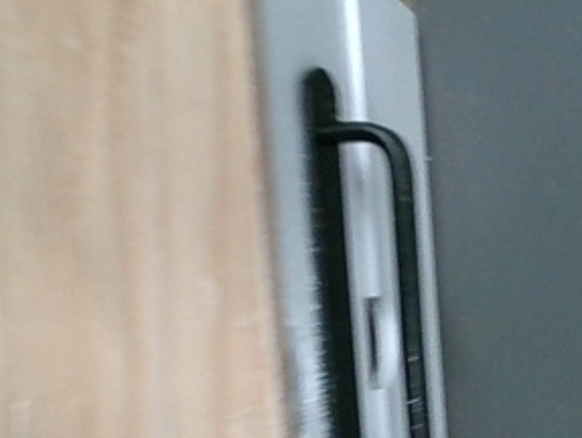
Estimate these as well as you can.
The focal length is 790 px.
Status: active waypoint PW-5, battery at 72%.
1. From the spot at (120, 17), how far is the black bar handle at (378, 355)?
0.165 m
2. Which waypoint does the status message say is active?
The active waypoint is PW-5.
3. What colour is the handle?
Black
4. I'd like the distance from the camera to the spot at (120, 17).
0.263 m
5. In terms of depth, which comes first from the camera: the black bar handle at (378, 355) or the spot at (51, 260)?
The spot at (51, 260)
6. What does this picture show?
It shows a blurry close-up of a black handle on a silvery-grey panel, with a light wood-grained surface on the left and a plain dark grey area on the right.
